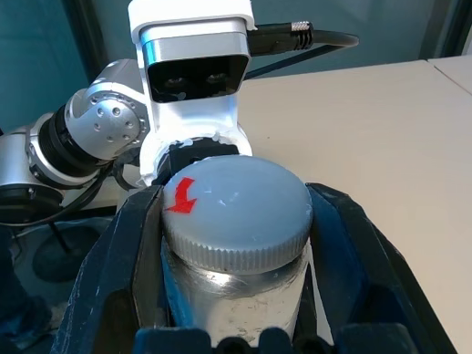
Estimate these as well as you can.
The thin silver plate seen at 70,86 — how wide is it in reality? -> No thin silver plate in view, so I can't say.
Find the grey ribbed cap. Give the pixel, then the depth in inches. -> 239,204, 5 inches
